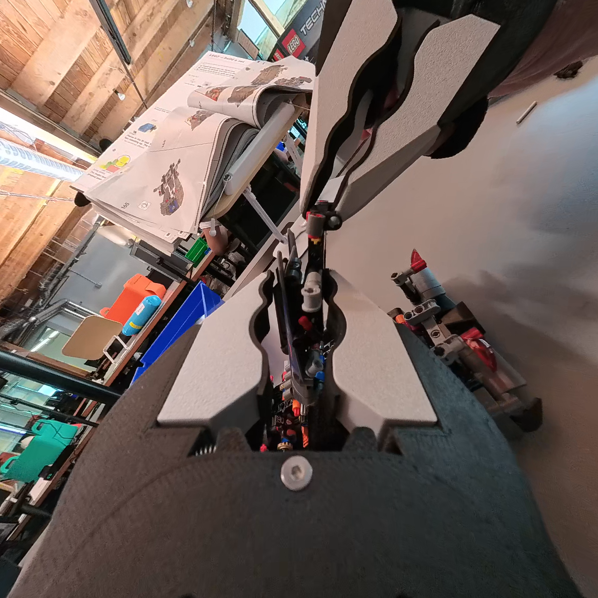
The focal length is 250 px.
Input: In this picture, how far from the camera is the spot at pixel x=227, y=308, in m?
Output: 0.101
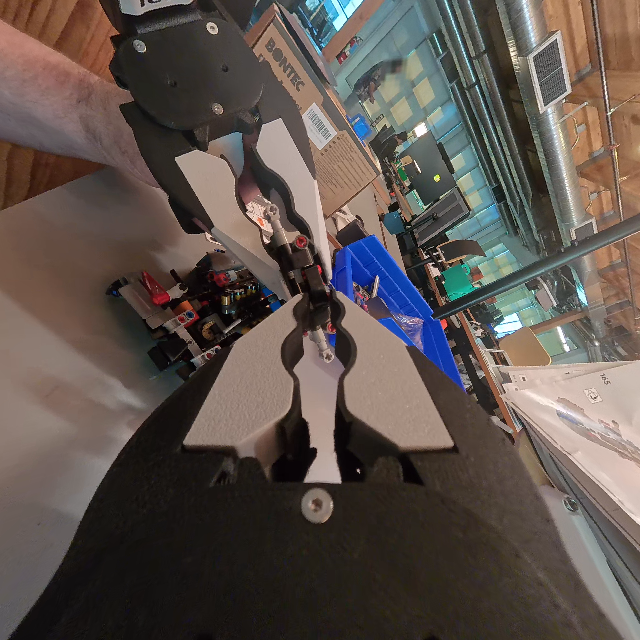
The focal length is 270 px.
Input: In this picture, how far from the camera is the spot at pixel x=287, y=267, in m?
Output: 0.153
